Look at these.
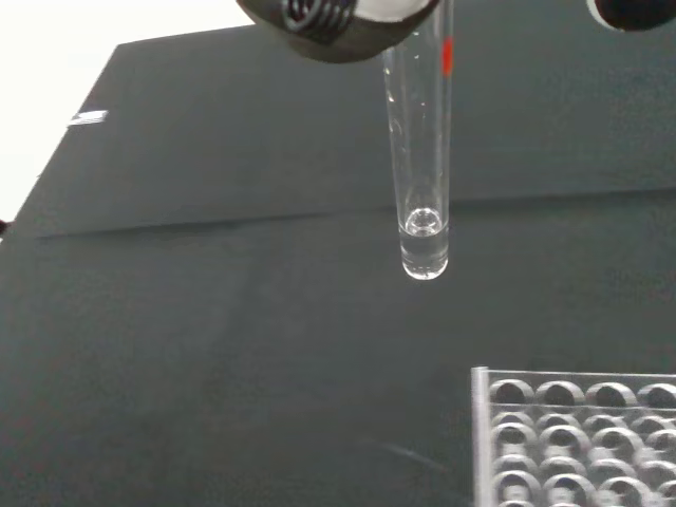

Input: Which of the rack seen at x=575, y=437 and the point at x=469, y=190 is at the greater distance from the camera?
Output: point at x=469, y=190
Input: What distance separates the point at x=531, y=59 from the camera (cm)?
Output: 63.6
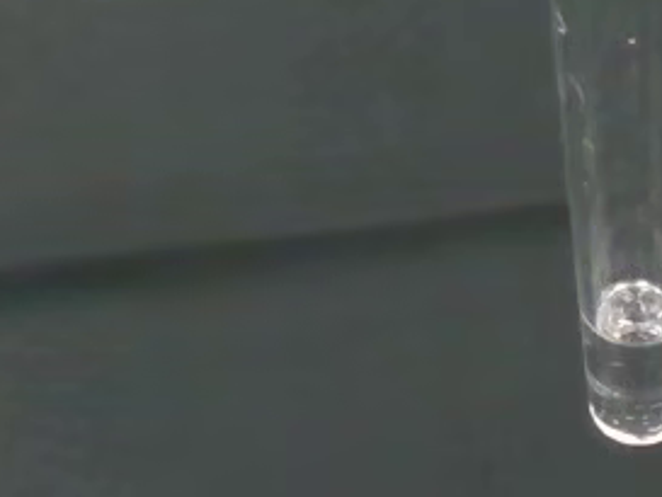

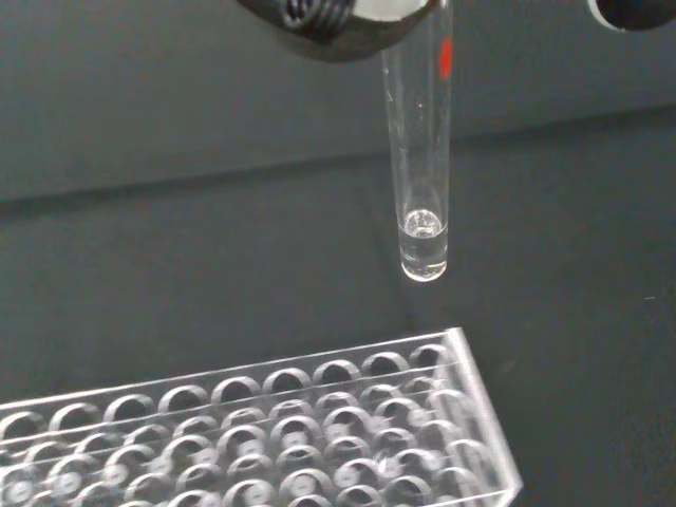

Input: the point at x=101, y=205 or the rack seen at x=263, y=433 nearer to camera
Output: rack seen at x=263, y=433
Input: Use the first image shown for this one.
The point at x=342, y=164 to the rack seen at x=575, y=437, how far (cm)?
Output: 32.4
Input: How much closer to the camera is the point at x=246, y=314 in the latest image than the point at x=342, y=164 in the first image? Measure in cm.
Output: 18.5
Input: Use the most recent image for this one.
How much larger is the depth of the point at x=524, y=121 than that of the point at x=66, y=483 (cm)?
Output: 19.4
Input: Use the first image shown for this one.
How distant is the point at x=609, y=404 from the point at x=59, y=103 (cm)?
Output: 76.3
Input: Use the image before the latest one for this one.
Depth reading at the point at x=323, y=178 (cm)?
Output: 53.4
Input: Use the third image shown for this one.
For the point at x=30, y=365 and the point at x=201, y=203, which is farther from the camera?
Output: point at x=201, y=203
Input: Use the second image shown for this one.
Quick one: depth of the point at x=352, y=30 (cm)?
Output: 59.1
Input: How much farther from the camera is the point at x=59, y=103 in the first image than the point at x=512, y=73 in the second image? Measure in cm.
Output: 28.5
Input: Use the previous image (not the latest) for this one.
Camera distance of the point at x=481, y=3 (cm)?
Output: 59.4
